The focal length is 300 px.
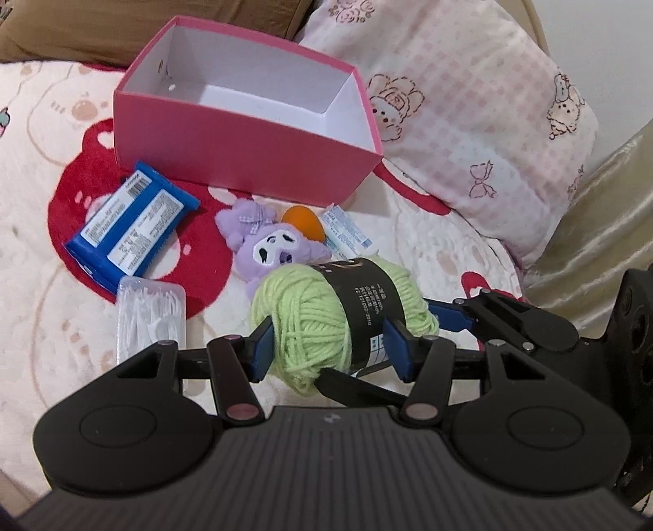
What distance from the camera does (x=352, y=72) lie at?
1.313 ft

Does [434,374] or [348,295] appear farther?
[348,295]

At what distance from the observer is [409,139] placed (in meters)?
0.468

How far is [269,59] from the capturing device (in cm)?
36.6

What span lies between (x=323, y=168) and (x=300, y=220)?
0.199 feet

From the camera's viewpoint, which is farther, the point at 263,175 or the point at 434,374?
the point at 263,175

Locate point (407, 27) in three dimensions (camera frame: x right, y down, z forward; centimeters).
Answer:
(11.8, -34.4, 36.0)

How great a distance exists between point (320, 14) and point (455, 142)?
307 millimetres

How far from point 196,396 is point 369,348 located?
155 millimetres

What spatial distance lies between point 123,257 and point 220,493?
0.248m

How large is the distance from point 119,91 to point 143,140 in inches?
2.41

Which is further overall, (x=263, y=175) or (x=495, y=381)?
(x=263, y=175)

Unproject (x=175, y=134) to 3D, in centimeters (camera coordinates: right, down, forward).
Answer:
(-14.5, -11.1, 24.4)

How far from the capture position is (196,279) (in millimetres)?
263

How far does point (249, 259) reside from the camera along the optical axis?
0.273m

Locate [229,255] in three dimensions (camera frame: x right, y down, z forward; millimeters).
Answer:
(-100, 2, 291)

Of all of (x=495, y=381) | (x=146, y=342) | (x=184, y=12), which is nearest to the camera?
(x=495, y=381)

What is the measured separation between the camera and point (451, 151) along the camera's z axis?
464mm

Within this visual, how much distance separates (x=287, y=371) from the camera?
0.445 feet

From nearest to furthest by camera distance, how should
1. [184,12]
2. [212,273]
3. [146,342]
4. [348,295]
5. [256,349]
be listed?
[256,349] → [348,295] → [146,342] → [212,273] → [184,12]

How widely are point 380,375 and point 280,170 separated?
0.238 metres

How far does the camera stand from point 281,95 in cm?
42.9

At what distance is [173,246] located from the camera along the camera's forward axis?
0.266m
